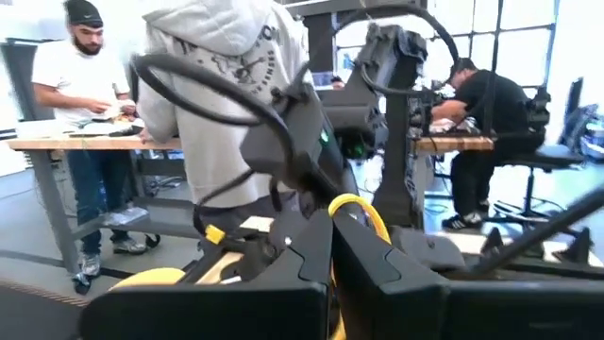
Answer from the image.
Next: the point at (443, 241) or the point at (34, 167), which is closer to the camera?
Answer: The point at (443, 241).
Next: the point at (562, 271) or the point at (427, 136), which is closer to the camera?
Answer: The point at (562, 271).
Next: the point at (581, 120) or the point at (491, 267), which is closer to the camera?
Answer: The point at (491, 267).
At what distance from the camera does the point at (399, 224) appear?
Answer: 52.0 cm.
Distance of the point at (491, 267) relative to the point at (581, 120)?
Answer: 255.6 cm.
